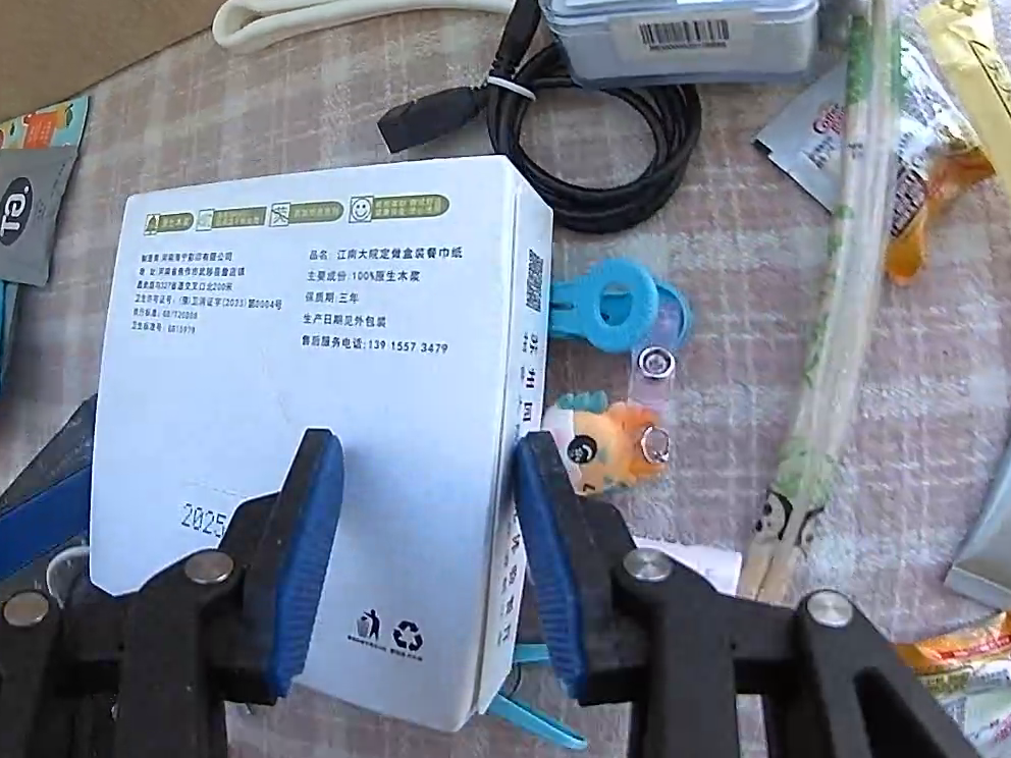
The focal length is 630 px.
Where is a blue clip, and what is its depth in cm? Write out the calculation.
Location: (607, 308)
Opposite edges: (621, 258), (621, 352)
Size in the image = 352 − 258 = 94 px
Actual size ≈ 2.2 cm
Distance = focal length × actual size ÷ size in the image = 630 × 2.2 ÷ 94 = 14.7 cm
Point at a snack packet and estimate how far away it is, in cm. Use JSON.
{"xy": [942, 160], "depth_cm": 11.8}
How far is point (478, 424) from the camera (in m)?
0.118
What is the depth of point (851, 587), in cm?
12.0
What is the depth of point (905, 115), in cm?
12.4
